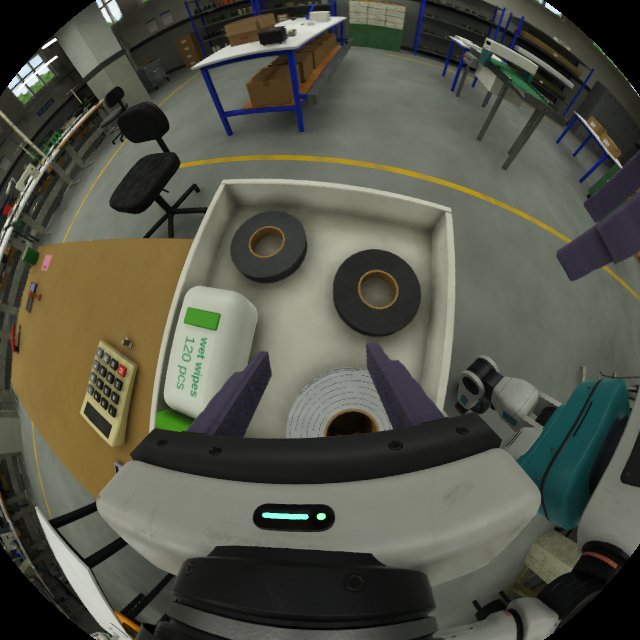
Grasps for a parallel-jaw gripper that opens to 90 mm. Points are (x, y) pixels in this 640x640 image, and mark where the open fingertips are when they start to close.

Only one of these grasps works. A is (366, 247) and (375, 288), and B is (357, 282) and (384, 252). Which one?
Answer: A

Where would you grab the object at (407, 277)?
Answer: [[379, 305], [383, 340]]

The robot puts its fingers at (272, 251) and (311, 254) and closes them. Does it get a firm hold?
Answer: Yes

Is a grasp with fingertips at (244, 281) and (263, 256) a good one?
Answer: Yes

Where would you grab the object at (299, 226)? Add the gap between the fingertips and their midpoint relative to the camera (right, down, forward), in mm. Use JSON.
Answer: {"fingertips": [[232, 268], [261, 252]], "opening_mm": 64, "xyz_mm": [-138, -113, 420]}

